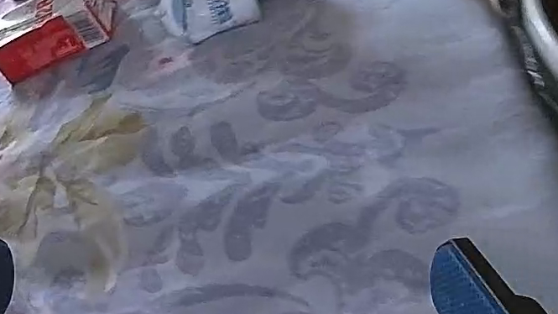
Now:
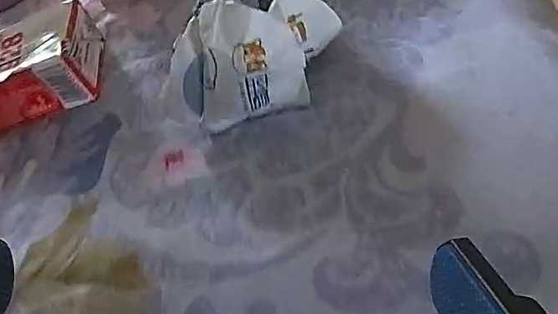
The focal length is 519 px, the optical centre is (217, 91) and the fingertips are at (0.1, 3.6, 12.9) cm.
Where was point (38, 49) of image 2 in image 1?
[66, 5]
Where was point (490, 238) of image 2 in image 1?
[370, 66]
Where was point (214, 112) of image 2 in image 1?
[193, 26]
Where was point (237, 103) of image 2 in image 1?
[208, 16]
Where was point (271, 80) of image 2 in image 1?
out of view
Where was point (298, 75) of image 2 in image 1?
out of view
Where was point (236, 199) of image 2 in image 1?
[206, 73]
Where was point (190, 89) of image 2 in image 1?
[177, 11]
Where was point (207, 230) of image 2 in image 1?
[186, 91]
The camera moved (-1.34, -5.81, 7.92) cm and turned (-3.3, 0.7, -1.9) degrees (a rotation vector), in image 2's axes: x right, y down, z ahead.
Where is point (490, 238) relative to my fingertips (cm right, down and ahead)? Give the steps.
Match in image 1: (370, 66)
Lens distortion: too large to triangulate
Depth ≈ 12.1 cm
Right of the camera ≈ 7.3 cm
Down from the camera ≈ 3.9 cm
Offset = (right, down, depth) − fingertips = (7.3, 3.9, 12.1) − (0.1, 3.6, 12.9) = (7.2, 0.3, -0.8) cm
Between the fingers? no
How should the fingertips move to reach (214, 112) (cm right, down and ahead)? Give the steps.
Match in image 1: (193, 26)
Lens distortion: small
With the camera's turn undone = (193, 26) rotated by (3.3, -0.7, 1.9) degrees = (189, -6)
Parallax in y = -6 − 112 = -118 px
Pixels from centre = -6 − 91 = -97 px
Depth = (focal length × move down − pixels from centre × move ahead) / parallax = (519 × (-5.81) − (-97) × 7.92) / (-118) = (-3015.39 − (-768.24)) / (-118) = -2247.15 / (-118) = 19.0 cm
Right of the camera = (x − centre x) × depth / focal length = (214 − 217) × 19.0 / 519 = -0.1 cm
Down from the camera = (y − centre y) × depth / focal length = (112 − 91) × 19.0 / 519 = 0.8 cm
Offset = (right, down, depth) − fingertips = (-0.1, 0.8, 19.0) − (0.1, 3.6, 12.9) = (-0.2, -2.8, 6.1) cm
Between the fingers? no
